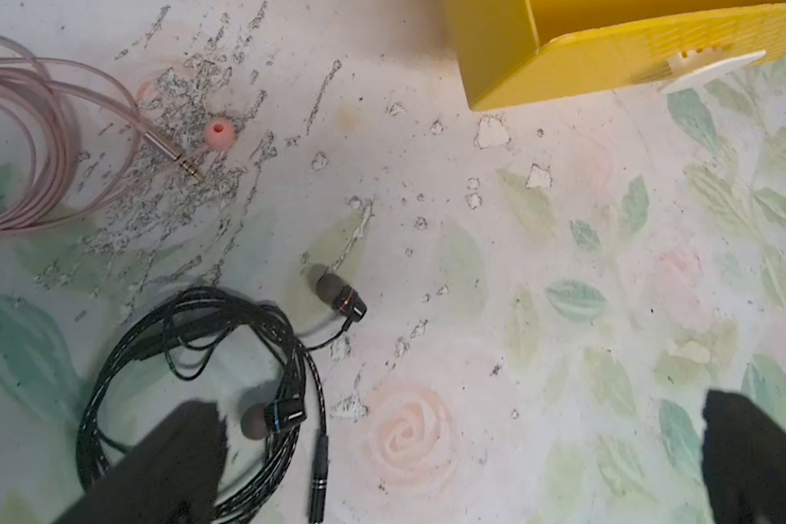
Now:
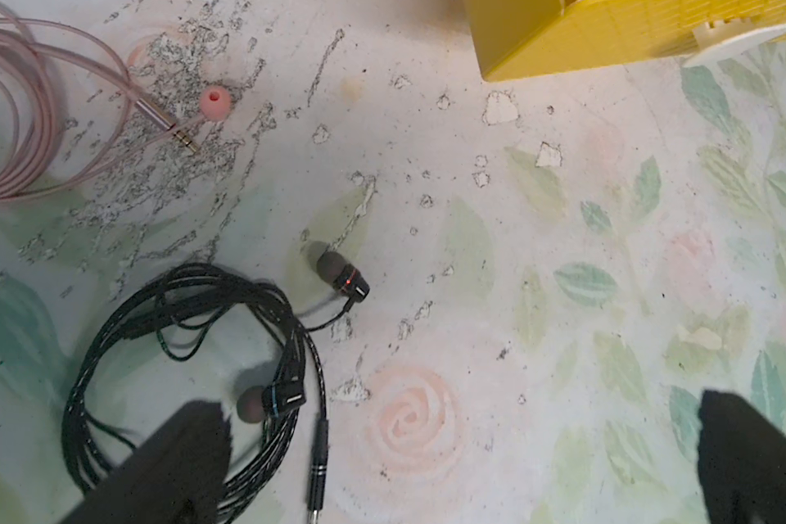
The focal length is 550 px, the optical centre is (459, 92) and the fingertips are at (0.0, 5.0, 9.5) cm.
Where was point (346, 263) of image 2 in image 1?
[344, 284]
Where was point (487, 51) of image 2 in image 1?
[473, 84]
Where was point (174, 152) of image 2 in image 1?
[181, 181]
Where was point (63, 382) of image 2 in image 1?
[77, 402]
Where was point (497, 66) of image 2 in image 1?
[482, 98]
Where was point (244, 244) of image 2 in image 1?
[247, 267]
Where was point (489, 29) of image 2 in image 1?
[473, 64]
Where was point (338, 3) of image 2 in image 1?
[335, 35]
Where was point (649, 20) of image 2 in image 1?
[622, 53]
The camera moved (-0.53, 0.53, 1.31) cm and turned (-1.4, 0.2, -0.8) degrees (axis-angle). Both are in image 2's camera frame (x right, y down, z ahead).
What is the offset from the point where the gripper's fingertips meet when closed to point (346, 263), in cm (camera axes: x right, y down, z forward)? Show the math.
In image 1: (344, 284)
Lens distortion: small
Corrected for the turn = (344, 284) rotated by (1.4, -0.2, 0.8) degrees = (340, 268)
Parallax in x = 340 - 346 = -6 px, too small to triangulate
Depth ≈ 22.9 cm
Right of the camera ≈ -4.7 cm
Down from the camera ≈ 6.6 cm
Offset = (right, down, depth) - fingertips = (-4.7, 6.6, 22.9) - (0.0, 5.0, 9.5) = (-4.7, 1.6, 13.4) cm
Is that point where the fingertips would close? no
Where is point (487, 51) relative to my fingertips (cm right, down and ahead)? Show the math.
In image 1: (473, 84)
Lens distortion: small, but non-square pixels can throw off triangulation
Depth ≈ 19.3 cm
Right of the camera = (x - centre x) · depth / focal length = (487 - 459) · 19.3 / 550 = 1.0 cm
Down from the camera = (y - centre y) · depth / focal length = (51 - 92) · 19.3 / 550 = -1.4 cm
Offset = (right, down, depth) - fingertips = (1.0, -1.4, 19.3) - (0.0, 5.0, 9.5) = (1.0, -6.4, 9.8) cm
Is that point where the fingertips would close? no
